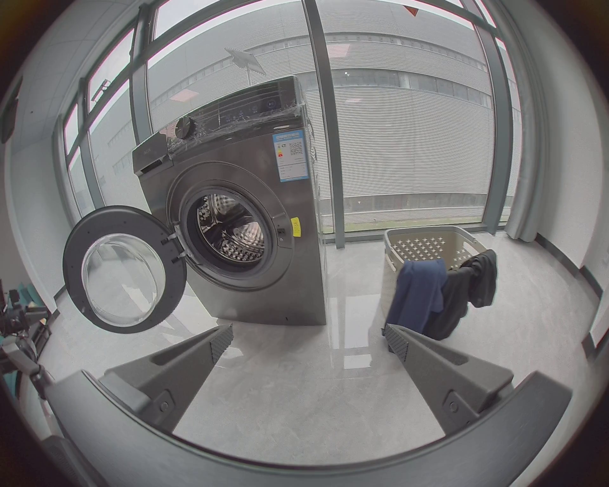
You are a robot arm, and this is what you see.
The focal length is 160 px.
1. Give the depth of the basket at x=432, y=244 relative to the camera. Tell me briefly.
Maybe 620 millimetres.
2. what is distance between the spot at pixel x=380, y=286 and the blue garment at x=416, y=294
Tell me briefly.
I'd say 454 millimetres.
3. Of the spot at pixel x=374, y=257 and the blue garment at x=416, y=294, which lies nearer to the camera? Tell me briefly.
Closer: the blue garment at x=416, y=294
4. depth from camera for the spot at pixel x=397, y=189
Tell me briefly.
Around 1099 millimetres.
